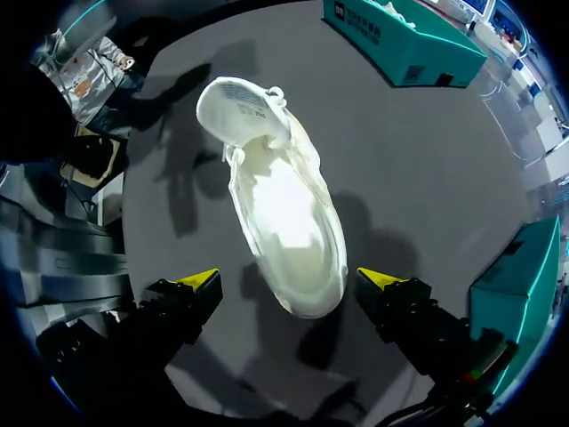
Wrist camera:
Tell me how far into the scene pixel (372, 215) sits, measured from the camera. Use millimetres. 235
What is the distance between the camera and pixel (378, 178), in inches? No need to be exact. 10
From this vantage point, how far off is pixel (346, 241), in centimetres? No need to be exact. 23
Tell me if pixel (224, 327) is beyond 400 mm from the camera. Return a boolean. False
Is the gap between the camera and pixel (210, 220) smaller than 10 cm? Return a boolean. False
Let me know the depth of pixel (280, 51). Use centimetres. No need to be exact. 33
